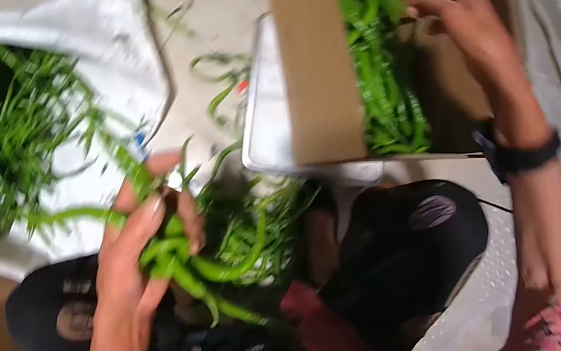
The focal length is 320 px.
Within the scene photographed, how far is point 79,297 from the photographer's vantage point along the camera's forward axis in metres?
0.26

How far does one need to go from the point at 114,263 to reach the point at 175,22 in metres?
0.64

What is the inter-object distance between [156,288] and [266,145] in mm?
399

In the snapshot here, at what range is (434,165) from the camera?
738 mm

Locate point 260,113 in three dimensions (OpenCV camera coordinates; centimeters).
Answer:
(-3.6, -11.9, 61.1)

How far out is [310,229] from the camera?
69.1cm

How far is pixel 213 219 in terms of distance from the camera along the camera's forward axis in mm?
670

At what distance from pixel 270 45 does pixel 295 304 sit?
483 millimetres

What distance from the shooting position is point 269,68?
2.010 feet

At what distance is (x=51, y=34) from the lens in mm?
448

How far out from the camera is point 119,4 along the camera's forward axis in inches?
22.13

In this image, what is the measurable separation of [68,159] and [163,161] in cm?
51.9

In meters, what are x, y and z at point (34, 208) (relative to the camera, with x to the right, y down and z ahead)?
(-0.569, 0.070, 0.583)

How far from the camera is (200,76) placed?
684 millimetres

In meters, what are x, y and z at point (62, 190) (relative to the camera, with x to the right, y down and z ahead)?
(-0.492, 0.028, 0.606)

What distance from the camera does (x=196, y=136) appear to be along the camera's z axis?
26.88 inches
